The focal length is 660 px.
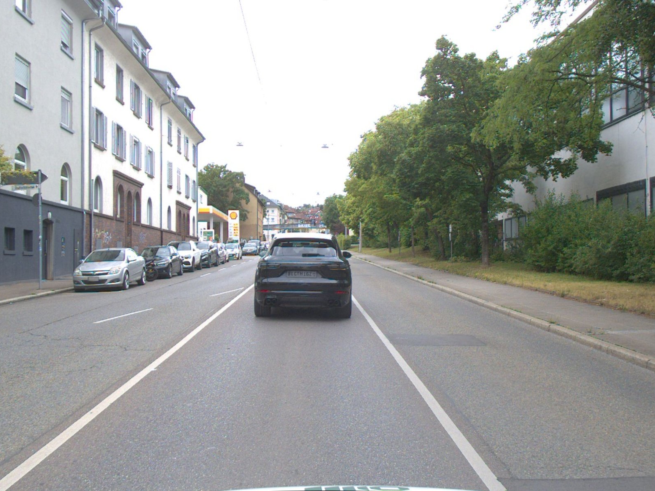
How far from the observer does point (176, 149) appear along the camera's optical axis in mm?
51790

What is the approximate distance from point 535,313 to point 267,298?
547cm

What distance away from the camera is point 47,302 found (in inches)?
704

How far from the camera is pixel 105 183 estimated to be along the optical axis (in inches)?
1323

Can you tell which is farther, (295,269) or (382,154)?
(382,154)

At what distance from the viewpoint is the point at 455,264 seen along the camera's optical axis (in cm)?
3328

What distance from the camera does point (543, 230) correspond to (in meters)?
25.5

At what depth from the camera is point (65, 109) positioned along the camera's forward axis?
28786 mm

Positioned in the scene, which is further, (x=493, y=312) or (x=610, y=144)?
(x=610, y=144)

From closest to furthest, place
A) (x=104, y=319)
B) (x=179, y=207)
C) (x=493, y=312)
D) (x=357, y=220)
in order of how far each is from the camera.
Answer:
(x=104, y=319), (x=493, y=312), (x=179, y=207), (x=357, y=220)

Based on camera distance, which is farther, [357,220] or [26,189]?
[357,220]

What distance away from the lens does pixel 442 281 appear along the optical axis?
23.7m

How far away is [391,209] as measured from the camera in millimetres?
53499

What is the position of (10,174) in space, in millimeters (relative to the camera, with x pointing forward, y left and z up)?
(20905, 10055, 2159)

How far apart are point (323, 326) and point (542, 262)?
15.9 metres

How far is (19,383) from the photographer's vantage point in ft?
23.9

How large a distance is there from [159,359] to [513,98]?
11362 millimetres

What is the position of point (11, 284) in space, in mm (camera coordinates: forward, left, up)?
(22866, 10983, -1290)

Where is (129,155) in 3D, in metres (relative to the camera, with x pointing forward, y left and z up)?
(38.30, 11.50, 5.01)

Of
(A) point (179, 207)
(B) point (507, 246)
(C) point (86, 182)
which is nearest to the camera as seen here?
(C) point (86, 182)

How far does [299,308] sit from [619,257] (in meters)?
11.5

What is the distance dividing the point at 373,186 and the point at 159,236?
1673 cm

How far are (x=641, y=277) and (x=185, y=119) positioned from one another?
40504 mm
